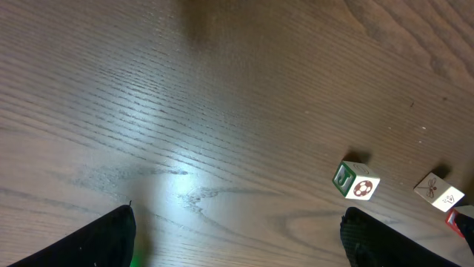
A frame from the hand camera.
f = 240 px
the soccer-ball block located at (356, 180) sideways correction ... 11.9 cm right
viewer distance to the soccer-ball block located at (356, 180) ... 24.1 cm
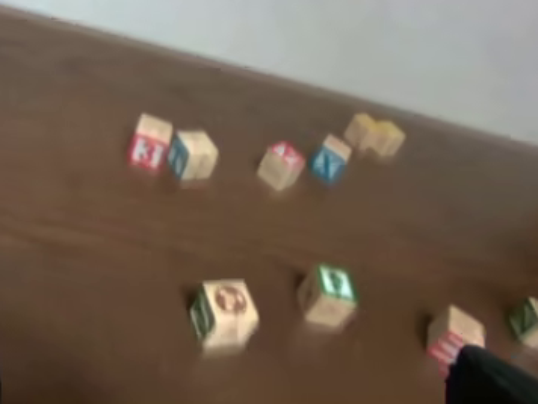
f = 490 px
viewer distance to the soccer-ball block located at (222, 307) ... 29.5 cm
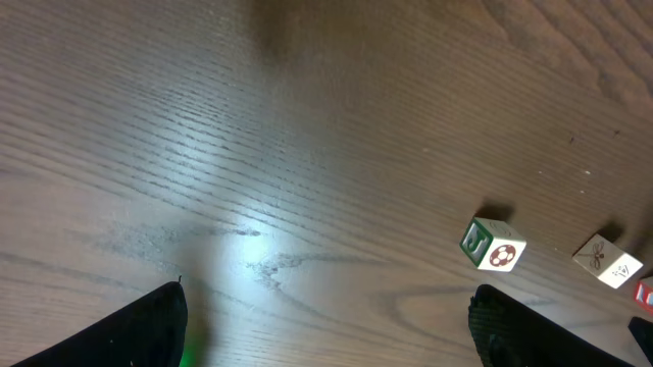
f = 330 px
viewer distance to the soccer-ball block located at (493, 245) ... 24.0 cm
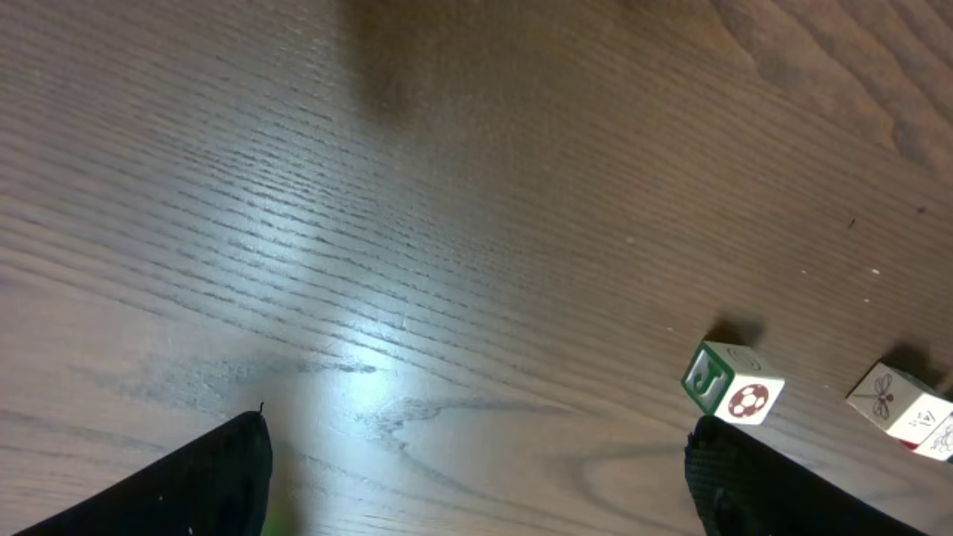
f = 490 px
viewer distance to the soccer-ball block located at (733, 384) ... 22.8 cm
